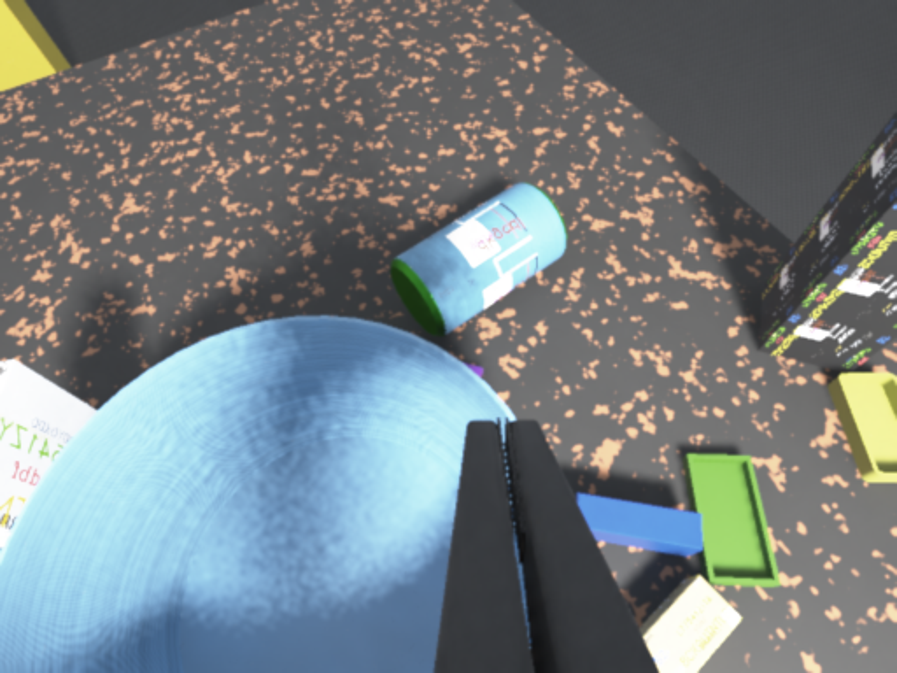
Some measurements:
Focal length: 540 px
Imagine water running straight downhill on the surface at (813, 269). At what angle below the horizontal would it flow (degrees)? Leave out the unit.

90

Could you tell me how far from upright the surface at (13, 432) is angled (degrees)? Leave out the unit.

0

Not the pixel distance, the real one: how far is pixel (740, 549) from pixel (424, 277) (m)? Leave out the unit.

0.26

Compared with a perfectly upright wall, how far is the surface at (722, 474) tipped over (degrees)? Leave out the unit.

90

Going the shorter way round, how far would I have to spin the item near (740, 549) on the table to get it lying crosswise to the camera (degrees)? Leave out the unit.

87

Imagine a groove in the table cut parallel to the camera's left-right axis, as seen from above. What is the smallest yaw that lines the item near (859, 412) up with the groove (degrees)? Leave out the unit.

89

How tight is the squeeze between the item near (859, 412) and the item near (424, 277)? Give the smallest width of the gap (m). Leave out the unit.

0.20

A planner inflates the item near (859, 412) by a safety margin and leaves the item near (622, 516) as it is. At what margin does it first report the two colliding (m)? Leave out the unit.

0.12

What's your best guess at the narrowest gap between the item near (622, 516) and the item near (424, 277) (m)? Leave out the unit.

0.14

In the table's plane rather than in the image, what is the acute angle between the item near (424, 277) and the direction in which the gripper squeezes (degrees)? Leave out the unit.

37

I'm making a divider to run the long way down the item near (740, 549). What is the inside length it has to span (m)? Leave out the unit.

0.07

